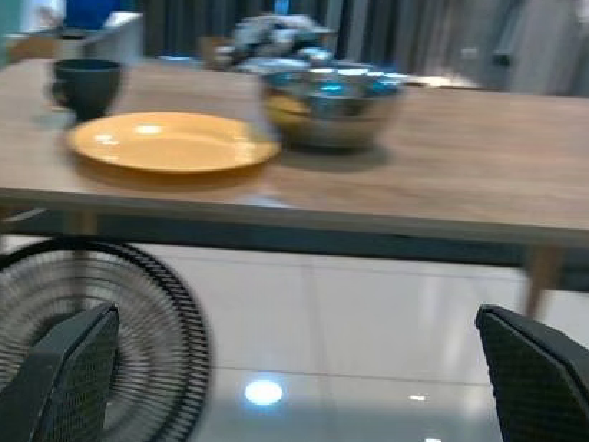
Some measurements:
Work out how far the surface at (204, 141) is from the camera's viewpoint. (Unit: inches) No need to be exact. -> 24 inches
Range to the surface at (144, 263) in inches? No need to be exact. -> 26 inches
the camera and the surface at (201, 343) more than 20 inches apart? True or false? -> True
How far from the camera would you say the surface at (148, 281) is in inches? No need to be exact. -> 26 inches
